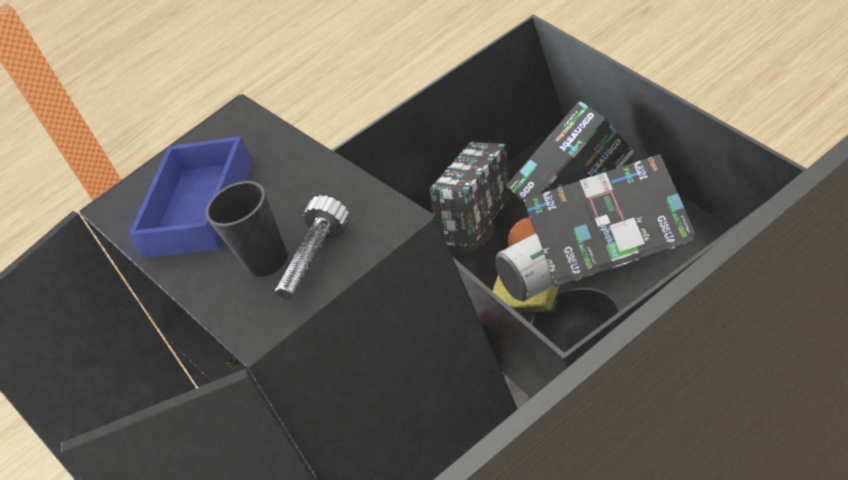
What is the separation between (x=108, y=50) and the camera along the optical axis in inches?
184.04

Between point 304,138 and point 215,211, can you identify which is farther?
point 304,138

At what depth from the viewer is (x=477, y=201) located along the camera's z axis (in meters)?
1.953

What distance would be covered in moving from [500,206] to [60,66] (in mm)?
3059

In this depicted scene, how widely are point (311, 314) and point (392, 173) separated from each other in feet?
2.344

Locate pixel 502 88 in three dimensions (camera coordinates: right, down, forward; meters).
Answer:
(0.125, -0.242, 2.109)

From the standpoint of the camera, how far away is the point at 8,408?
3.477 meters

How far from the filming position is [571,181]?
6.287 feet

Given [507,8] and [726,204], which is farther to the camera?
[507,8]

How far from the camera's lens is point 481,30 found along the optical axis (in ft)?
13.222

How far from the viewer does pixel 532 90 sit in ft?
7.036

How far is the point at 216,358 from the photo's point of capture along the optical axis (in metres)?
1.724

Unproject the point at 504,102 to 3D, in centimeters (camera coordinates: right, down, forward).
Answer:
(12.9, -22.1, 212.5)

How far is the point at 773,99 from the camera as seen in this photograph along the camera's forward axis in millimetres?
3392

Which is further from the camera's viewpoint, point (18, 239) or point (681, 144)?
point (18, 239)

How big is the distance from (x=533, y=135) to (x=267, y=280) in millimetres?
855

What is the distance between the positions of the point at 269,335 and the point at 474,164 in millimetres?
688

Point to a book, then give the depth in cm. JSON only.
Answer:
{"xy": [609, 220], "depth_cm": 175.8}

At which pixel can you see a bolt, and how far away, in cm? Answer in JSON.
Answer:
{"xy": [321, 227], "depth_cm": 143.0}
